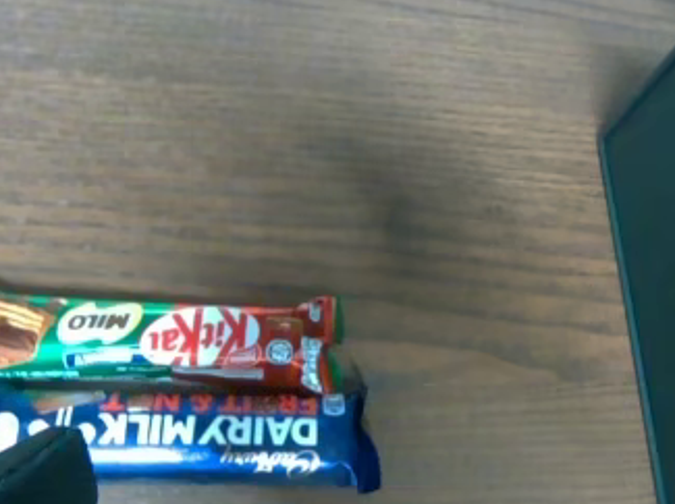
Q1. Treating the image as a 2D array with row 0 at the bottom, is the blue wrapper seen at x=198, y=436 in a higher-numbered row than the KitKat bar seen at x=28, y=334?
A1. no

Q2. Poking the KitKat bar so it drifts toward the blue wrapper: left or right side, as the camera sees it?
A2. left

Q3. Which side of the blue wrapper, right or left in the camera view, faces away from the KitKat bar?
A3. right

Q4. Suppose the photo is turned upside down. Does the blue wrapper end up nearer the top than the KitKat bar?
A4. yes

